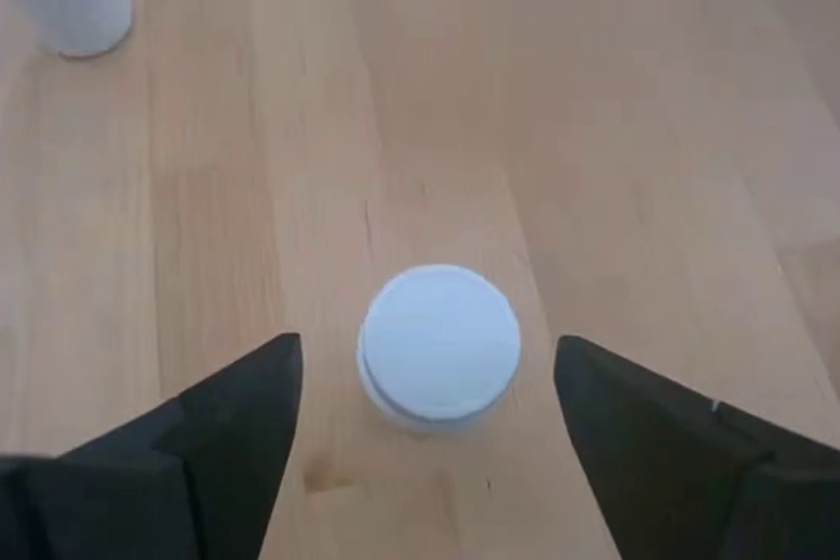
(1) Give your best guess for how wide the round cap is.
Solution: 3.4 cm
